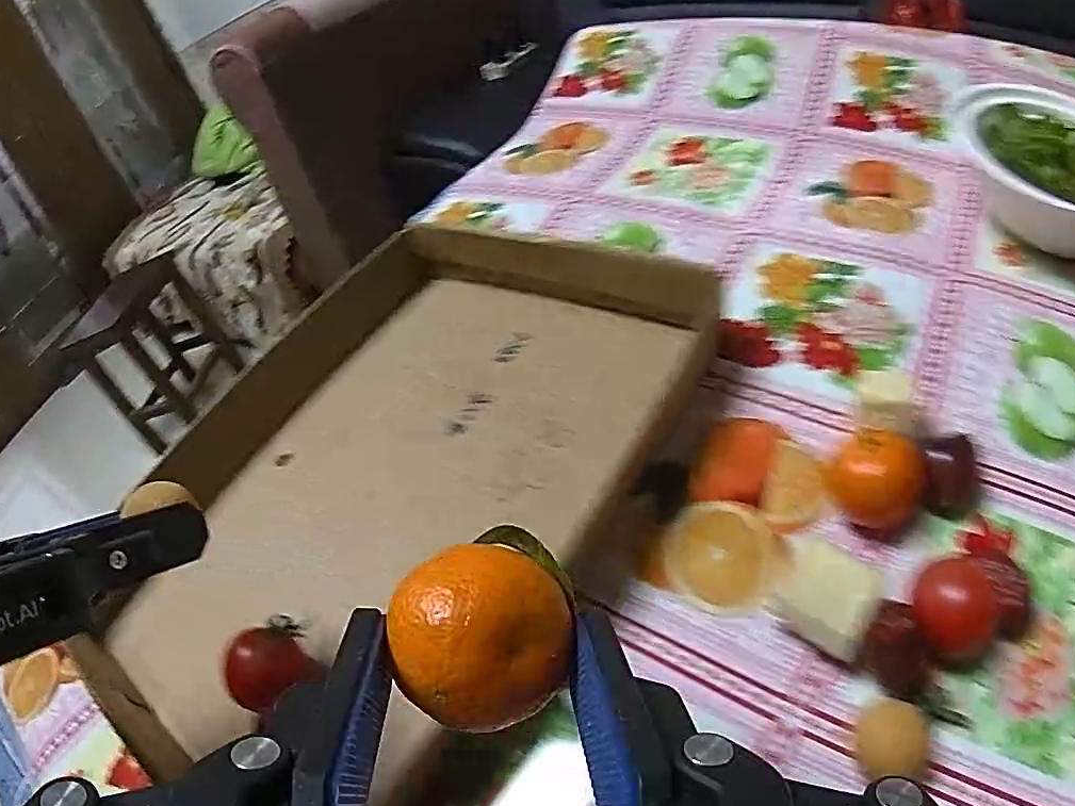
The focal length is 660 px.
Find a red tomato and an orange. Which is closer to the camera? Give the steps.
Red tomato: at (958, 608), depth: about 15.7 cm
Orange: at (478, 622), depth: about 10.7 cm
Comparison: 10.7 < 15.7
Closer to the camera: orange
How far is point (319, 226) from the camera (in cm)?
140.8
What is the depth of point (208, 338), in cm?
188.5
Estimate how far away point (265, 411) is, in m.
0.351
